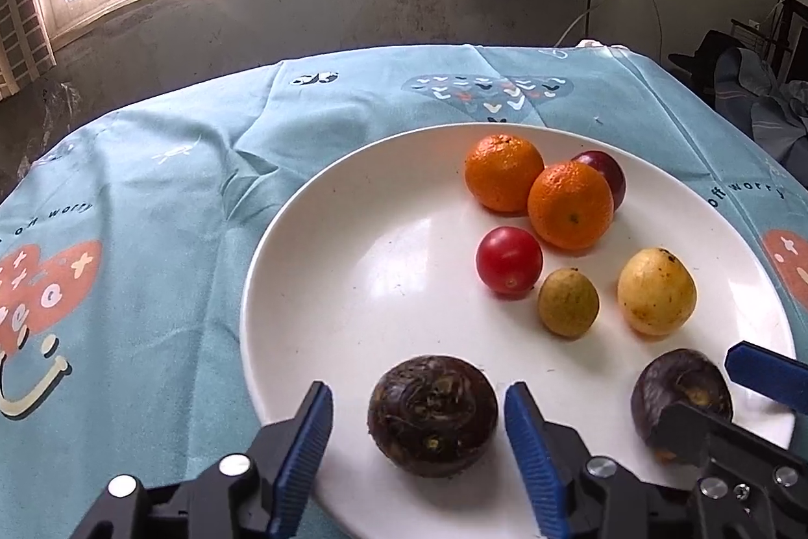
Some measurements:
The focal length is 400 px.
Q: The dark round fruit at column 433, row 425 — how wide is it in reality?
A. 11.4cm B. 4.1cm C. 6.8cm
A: B
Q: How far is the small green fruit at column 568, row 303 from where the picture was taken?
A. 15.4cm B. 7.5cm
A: A
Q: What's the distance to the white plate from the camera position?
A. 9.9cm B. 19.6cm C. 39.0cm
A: B
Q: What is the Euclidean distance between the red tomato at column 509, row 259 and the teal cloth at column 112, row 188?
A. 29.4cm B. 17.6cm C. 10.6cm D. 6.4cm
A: A
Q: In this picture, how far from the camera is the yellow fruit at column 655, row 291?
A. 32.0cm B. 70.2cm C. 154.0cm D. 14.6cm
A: D
